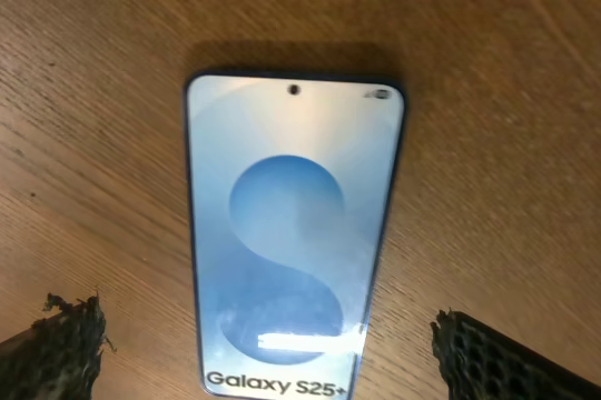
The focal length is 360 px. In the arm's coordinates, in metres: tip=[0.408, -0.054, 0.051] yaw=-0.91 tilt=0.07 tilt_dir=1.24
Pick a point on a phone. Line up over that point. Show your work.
Phone: pixel (294, 133)
Where the gripper would land: (279, 236)
Gap right in the picture ≈ 0.005 m
Gap up in the picture ≈ 0.041 m
Picture right, in the arm's axes = (cos(yaw), sin(yaw)) = (cos(-0.91), sin(-0.91)) = (0.614, -0.790)
Picture up, in the arm's axes = (-sin(yaw), cos(yaw)) = (0.790, 0.614)
Move = gap right × picture right + gap up × picture up = 0.005 × (0.614, -0.790) + 0.041 × (0.790, 0.614) = (0.035, 0.021) m
Target = tip + move = (0.408, -0.054) + (0.035, 0.021) = (0.443, -0.033) m
Length of the move = √(0.035² + 0.021²) = 0.041 m
Already lined up (within 0.02 m)? 0.041 ≥ 0.02, so no
